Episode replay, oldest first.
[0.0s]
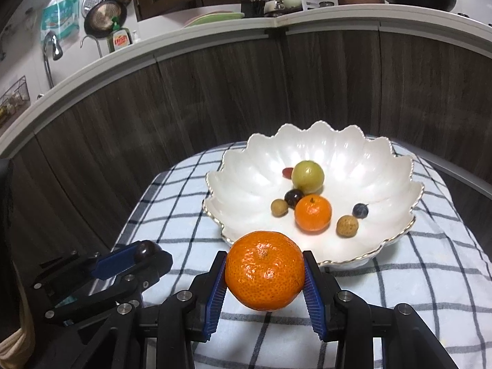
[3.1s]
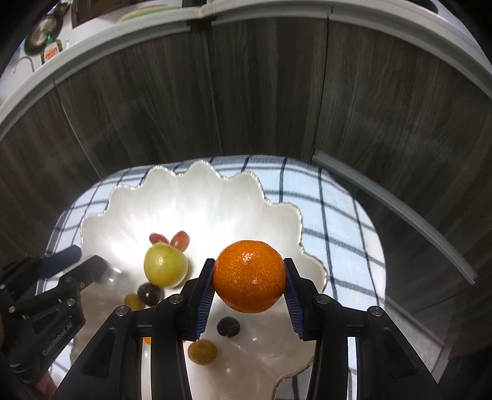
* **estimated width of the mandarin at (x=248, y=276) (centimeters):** 4
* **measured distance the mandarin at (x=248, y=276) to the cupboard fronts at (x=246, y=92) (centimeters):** 50
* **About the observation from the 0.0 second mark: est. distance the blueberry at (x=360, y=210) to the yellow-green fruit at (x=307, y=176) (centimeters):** 8
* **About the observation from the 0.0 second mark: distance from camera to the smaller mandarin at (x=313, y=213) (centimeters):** 24
